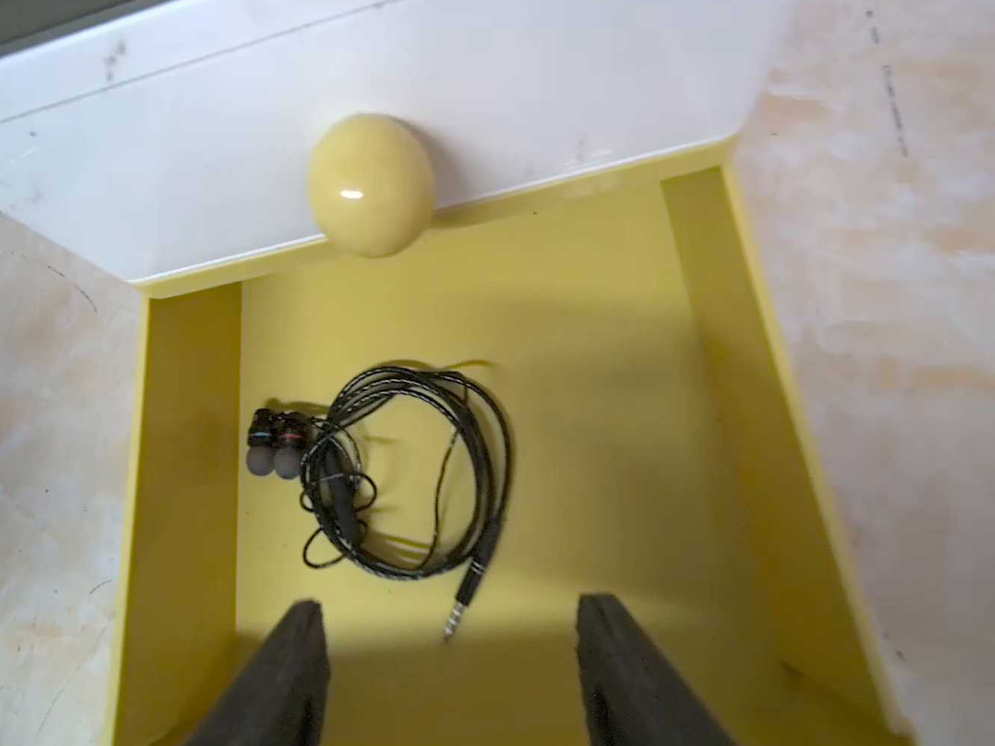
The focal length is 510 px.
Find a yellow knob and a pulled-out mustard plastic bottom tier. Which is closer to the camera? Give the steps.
Yellow knob: at (370, 172), depth ≈ 10.6 cm
Pulled-out mustard plastic bottom tier: at (595, 300), depth ≈ 20.1 cm
Compare the depths: 10.6 < 20.1
Closer: yellow knob
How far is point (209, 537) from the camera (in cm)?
18.6
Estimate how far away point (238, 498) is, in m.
0.207
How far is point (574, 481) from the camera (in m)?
0.185
